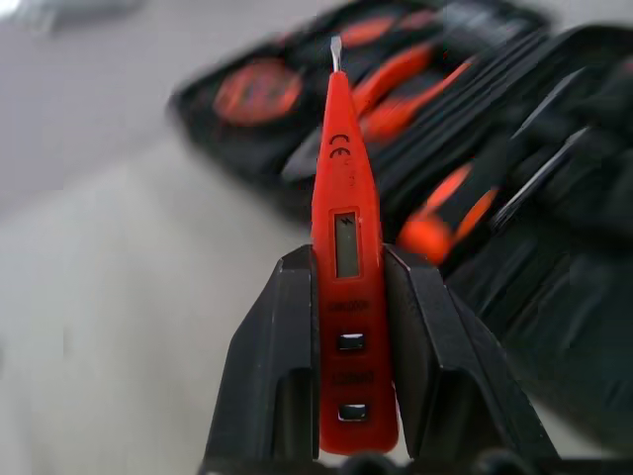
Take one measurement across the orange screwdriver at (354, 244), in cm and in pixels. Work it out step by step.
Real size ≈ 1.6 cm
Opposite edges: (313, 246), (382, 243)
Size in the image = √((382 − 313)² + (246 − 243)²) = 69 px
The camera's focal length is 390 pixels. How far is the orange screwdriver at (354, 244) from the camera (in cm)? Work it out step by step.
Depth = focal length × real size / size in the image = 390 × 1.6 / 69 = 9.0 cm
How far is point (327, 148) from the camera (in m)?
0.098
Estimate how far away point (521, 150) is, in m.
0.176
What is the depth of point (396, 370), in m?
0.079
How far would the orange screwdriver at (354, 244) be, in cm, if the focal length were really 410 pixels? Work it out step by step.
Depth = focal length × real size / size in the image = 410 × 1.6 / 69 = 9.5 cm
